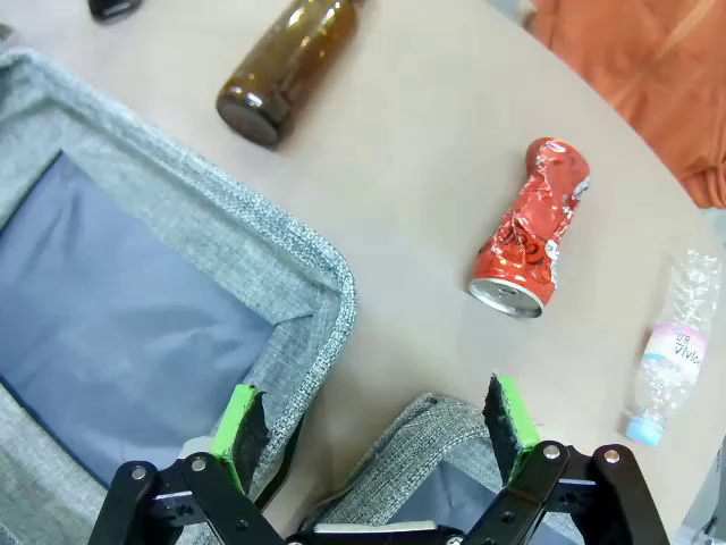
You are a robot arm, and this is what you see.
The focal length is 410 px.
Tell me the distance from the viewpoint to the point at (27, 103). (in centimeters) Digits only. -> 19.5
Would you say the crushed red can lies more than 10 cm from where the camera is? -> yes
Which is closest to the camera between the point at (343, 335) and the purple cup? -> can't see any purple cup
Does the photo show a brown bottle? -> yes
